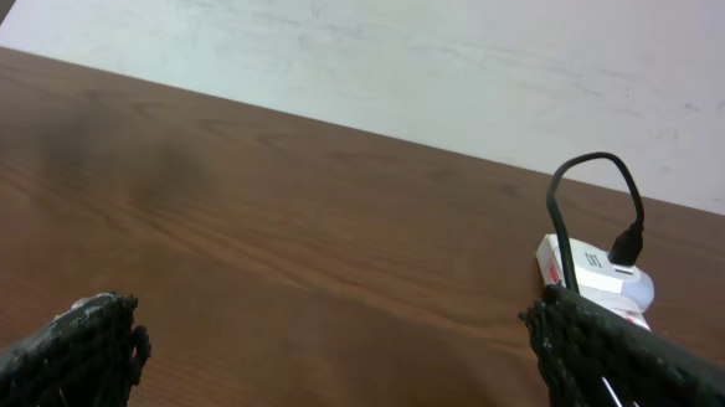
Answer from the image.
How far do I shift left or right to line up with the white adapter? Roughly is fine.
Right: 9 in
Would the white adapter remain out ahead of the end effector after it moves 17 in forward?
No
